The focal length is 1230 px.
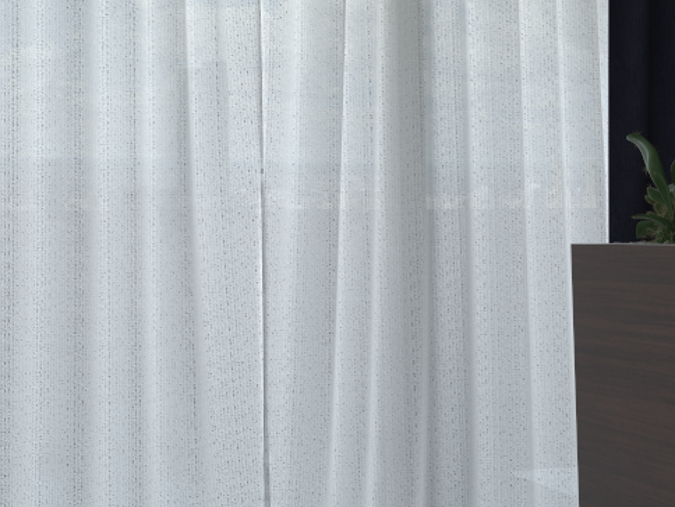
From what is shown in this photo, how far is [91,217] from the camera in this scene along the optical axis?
2.72 m

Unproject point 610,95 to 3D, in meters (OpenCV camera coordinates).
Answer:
(0.69, -0.40, 3.19)

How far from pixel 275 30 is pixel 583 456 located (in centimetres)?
120

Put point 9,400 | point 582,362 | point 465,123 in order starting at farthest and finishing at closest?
point 465,123
point 9,400
point 582,362

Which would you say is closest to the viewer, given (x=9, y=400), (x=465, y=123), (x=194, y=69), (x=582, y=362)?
(x=582, y=362)

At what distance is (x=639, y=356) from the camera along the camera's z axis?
2.18 meters

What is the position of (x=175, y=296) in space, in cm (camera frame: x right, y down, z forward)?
(-37, 10, 280)

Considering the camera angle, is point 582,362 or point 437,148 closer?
point 582,362

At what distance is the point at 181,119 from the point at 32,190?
1.22 ft

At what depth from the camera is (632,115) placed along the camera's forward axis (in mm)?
3203

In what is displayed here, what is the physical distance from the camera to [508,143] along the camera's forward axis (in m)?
3.11

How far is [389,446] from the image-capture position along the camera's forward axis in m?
3.04

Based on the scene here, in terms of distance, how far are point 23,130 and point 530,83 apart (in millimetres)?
1317

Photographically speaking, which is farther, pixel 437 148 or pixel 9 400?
pixel 437 148

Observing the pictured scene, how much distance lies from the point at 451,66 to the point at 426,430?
35.2 inches

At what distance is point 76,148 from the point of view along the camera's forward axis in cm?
268

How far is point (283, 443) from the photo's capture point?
2.94m

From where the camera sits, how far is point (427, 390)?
3073mm

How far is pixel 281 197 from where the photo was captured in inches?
115

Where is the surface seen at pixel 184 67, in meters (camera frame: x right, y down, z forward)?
(-0.35, -0.42, 2.77)

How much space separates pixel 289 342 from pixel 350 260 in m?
0.25

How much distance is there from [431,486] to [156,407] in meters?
0.72

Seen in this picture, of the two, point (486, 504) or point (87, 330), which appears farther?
point (486, 504)
